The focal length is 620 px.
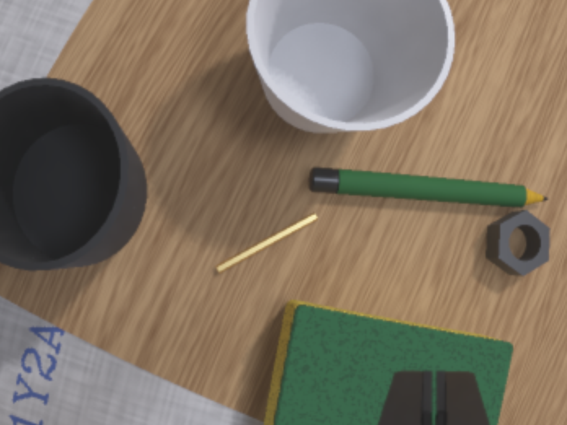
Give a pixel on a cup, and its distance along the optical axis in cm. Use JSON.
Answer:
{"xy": [349, 35], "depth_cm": 32.8}

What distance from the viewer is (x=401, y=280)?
32.6cm

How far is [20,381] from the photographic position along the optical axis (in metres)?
0.299

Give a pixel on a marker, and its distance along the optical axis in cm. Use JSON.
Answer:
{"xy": [421, 188], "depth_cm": 31.8}

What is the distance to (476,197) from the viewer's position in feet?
1.057

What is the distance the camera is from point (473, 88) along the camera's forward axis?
339 mm

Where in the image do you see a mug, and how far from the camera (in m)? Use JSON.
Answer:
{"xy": [43, 176], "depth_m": 0.303}

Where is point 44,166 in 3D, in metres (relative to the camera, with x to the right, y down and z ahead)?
(-0.123, -0.023, 0.303)

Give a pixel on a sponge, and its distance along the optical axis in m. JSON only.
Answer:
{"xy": [354, 378], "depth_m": 0.281}

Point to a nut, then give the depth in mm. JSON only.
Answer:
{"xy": [533, 243], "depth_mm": 329}

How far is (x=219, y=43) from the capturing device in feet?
1.058

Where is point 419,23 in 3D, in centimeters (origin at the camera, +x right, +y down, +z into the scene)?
(6.2, -9.0, 27.8)

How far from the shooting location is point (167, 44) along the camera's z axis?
12.55 inches

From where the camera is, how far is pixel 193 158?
0.317m

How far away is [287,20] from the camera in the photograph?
12.16 inches
